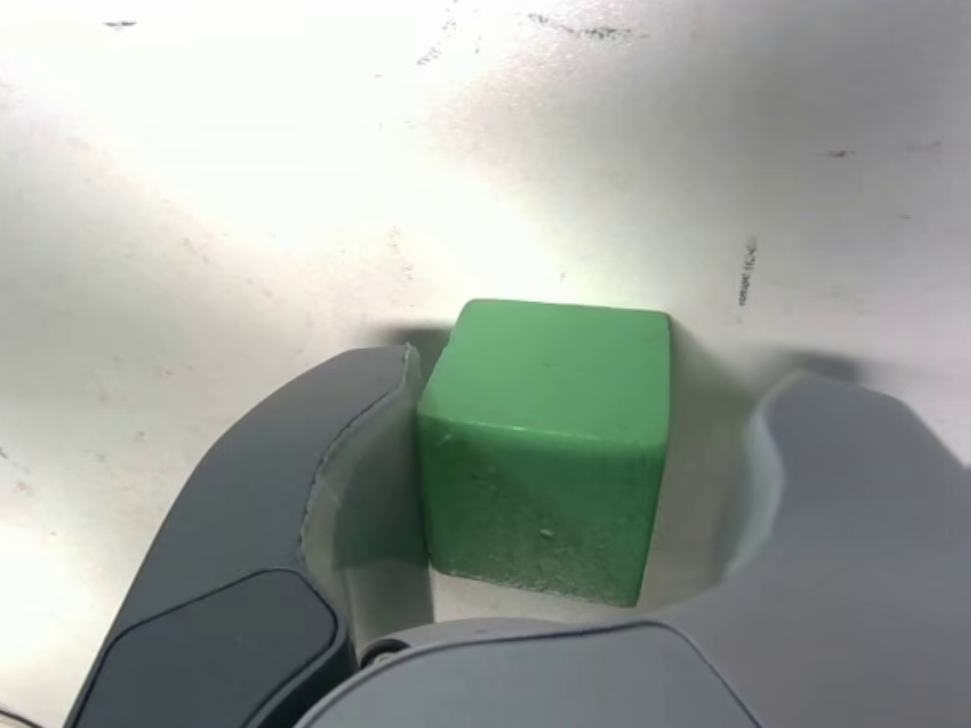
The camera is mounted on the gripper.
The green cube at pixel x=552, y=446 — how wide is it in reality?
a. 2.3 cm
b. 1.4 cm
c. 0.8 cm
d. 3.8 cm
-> d
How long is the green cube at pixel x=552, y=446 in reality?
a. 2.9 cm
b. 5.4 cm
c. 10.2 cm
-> b
